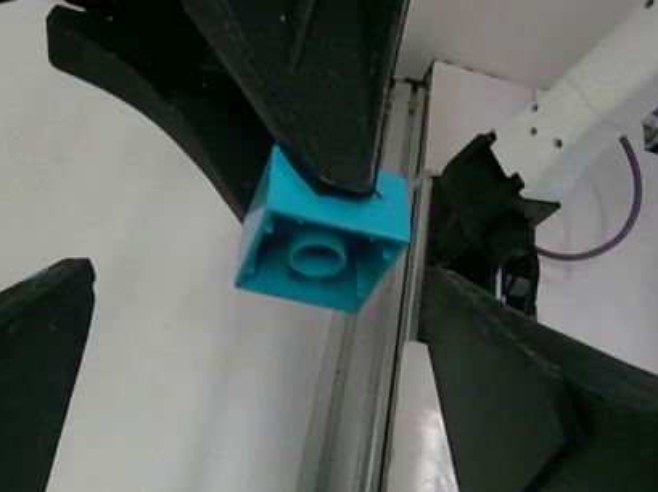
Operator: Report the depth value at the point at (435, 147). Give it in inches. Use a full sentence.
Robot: The point at (435, 147) sits 27.9 in from the camera.
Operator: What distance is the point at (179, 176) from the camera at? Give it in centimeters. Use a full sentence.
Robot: The point at (179, 176) is at a depth of 61.7 cm.
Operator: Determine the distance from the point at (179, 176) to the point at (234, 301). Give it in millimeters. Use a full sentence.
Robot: Taking depth into account, the point at (179, 176) and the point at (234, 301) are 148 mm apart.
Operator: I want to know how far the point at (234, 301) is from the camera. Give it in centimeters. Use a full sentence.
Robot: The point at (234, 301) sits 55.6 cm from the camera.
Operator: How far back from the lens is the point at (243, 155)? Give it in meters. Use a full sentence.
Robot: The point at (243, 155) is at a depth of 0.176 m.
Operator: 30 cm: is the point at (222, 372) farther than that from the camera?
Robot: Yes.
